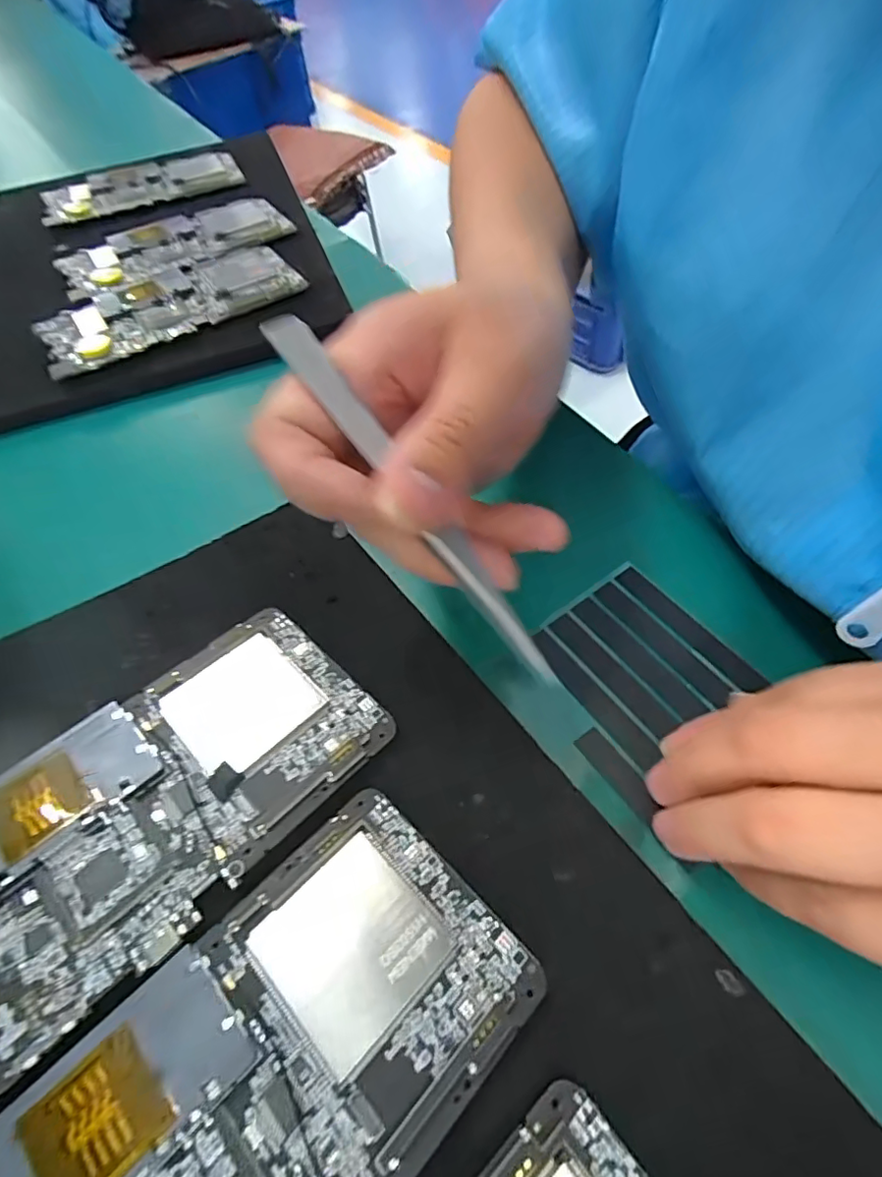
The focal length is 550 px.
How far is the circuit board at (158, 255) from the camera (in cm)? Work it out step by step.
Edge pixels: (62, 276), (281, 212)
Real size: about 16.0 cm
Size in the image = sqrt((281 - 62)^2 + (276 - 212)^2) = 228 px
Distance = focal length * real size / size in the image = 550 * 16.0 / 228 = 38.6 cm
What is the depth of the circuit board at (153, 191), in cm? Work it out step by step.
Edge pixels: (44, 208), (236, 163)
Real size: about 16.1 cm
Size in the image = sqrt((236 - 44)^2 + (208 - 163)^2) = 197 px
Distance = focal length * real size / size in the image = 550 * 16.1 / 197 = 44.9 cm
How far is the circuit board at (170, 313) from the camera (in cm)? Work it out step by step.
Edge pixels: (45, 350), (286, 262)
Real size: about 15.9 cm
Size in the image = sqrt((286 - 45)^2 + (350 - 262)^2) = 257 px
Distance = focal length * real size / size in the image = 550 * 15.9 / 257 = 34.0 cm
